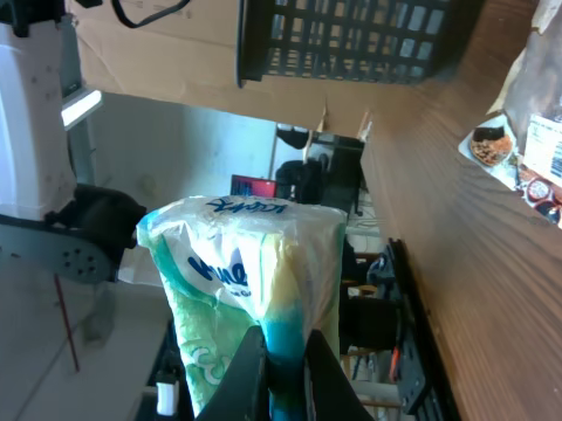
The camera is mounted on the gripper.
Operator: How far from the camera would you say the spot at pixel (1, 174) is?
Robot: 36.8 centimeters
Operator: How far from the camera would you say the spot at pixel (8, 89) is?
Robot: 32.2 centimeters
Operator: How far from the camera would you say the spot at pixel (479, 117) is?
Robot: 41.3 centimeters
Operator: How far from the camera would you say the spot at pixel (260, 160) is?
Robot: 531.7 centimeters
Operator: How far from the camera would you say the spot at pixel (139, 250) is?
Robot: 40.8 centimeters
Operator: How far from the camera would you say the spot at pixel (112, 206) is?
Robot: 42.2 centimeters
